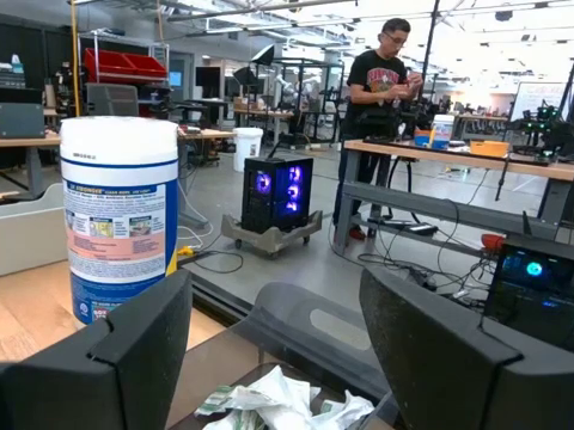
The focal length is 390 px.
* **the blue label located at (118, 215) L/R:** Left
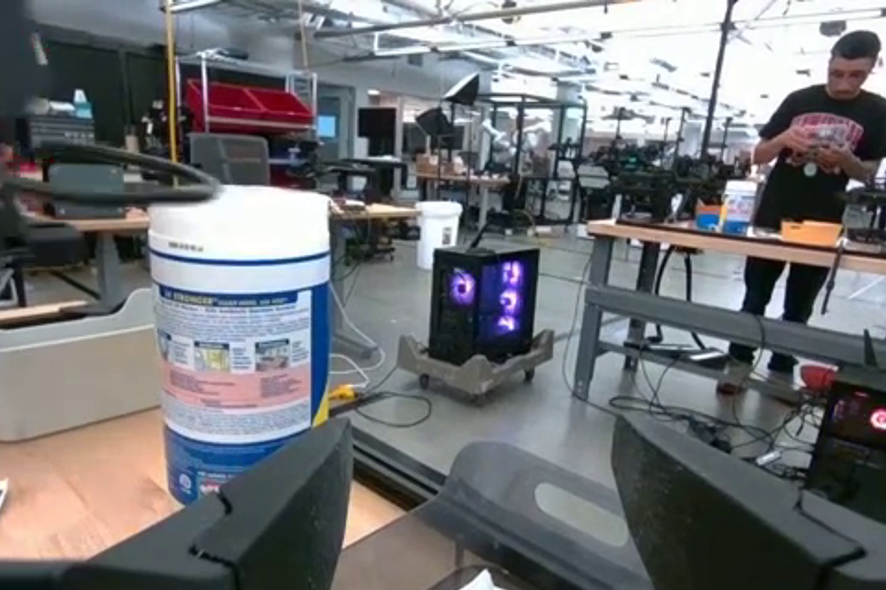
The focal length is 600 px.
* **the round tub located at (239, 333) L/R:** Left
